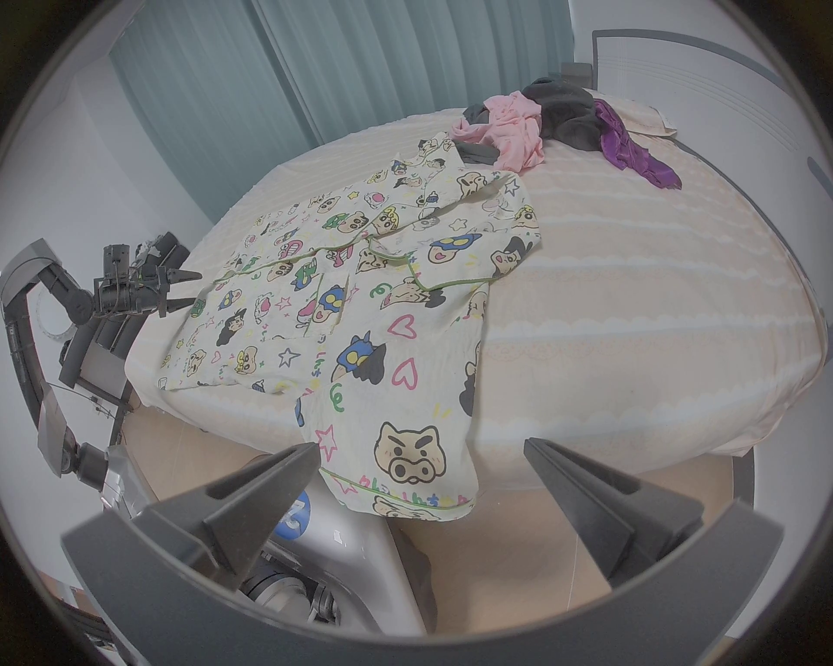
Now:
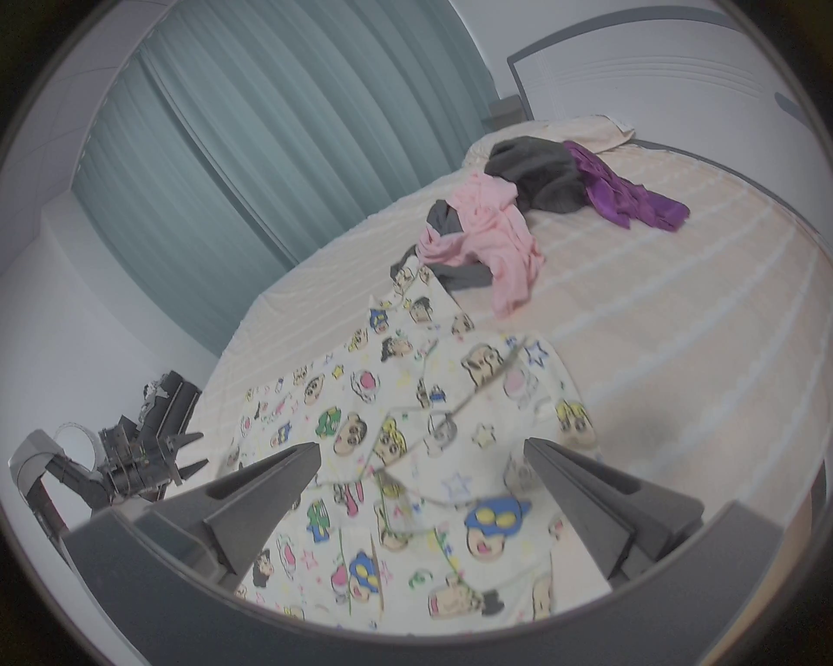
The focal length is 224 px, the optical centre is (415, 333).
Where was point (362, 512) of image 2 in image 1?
[346, 263]
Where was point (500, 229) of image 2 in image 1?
[517, 126]
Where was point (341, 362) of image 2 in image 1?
[358, 189]
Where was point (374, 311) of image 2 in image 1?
[397, 162]
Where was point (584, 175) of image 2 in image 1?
[602, 124]
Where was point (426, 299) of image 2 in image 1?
[442, 160]
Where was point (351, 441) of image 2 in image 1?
[352, 226]
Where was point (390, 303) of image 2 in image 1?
[412, 163]
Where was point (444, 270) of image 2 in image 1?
[464, 145]
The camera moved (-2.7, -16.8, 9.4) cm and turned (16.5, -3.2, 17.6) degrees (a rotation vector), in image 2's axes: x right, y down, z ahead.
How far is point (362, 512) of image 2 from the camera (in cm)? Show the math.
In image 1: (346, 263)
Lens distortion: too large to triangulate
Estimated depth ~ 19.2 cm
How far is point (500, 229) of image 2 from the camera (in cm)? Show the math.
In image 1: (517, 126)
Lens distortion: too large to triangulate
Estimated depth ~ 28.7 cm
